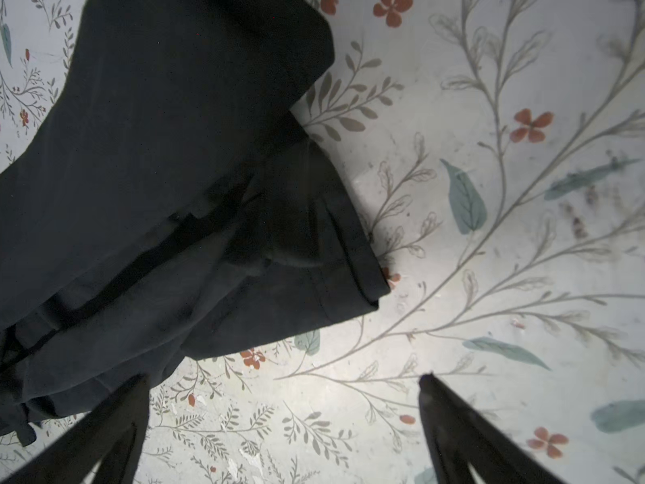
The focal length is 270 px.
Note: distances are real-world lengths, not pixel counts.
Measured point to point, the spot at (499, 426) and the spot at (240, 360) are one hundred fifty-five millimetres apart.
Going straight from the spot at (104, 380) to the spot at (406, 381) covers two hundred forty-two millimetres.
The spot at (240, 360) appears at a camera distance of one hundred ninety-five millimetres.
